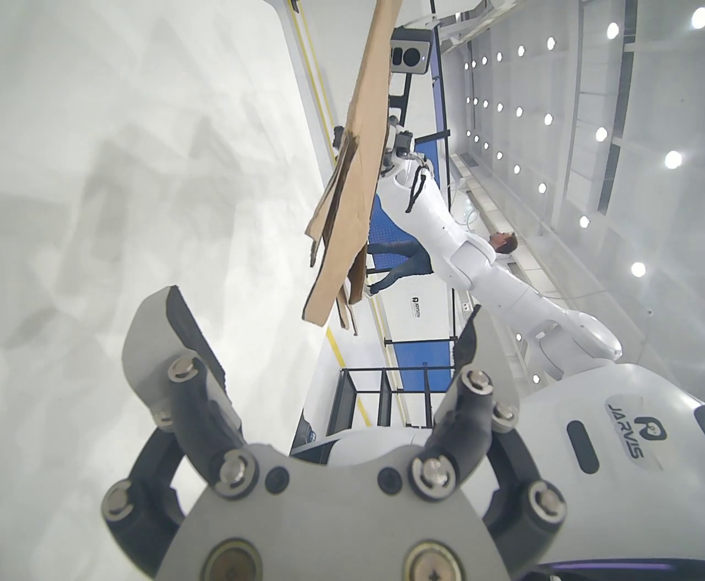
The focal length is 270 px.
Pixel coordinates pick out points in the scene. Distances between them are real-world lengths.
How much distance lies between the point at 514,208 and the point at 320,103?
15.781 feet

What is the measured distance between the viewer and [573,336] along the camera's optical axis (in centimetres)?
47.9

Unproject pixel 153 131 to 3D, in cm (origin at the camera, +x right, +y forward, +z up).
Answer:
(-15.9, 21.8, 14.2)

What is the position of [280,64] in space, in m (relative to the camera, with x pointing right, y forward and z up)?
(-0.102, 0.461, 0.423)

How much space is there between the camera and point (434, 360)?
3.75 metres

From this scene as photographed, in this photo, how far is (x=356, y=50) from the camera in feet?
7.67

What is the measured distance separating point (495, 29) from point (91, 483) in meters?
7.60

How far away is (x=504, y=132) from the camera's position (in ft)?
17.55

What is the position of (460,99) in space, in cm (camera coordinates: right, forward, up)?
(271.1, 556.3, 430.3)

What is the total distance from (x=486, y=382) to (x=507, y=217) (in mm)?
6780

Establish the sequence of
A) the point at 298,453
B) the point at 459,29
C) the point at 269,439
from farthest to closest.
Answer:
1. the point at 459,29
2. the point at 298,453
3. the point at 269,439

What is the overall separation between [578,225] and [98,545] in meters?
5.88

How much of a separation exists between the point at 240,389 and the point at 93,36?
1.107ft

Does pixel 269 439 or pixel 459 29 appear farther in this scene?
pixel 459 29

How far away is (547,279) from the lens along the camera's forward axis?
15.750ft

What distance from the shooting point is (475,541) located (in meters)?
0.05

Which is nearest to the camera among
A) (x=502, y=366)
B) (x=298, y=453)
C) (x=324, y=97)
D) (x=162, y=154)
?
(x=502, y=366)

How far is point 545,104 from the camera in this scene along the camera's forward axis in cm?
411.3

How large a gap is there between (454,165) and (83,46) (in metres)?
7.42

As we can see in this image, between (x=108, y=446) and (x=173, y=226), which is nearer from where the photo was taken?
(x=108, y=446)

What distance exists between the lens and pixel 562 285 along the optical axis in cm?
448.6

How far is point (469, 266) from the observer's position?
50.5cm

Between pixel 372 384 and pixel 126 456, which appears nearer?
pixel 126 456
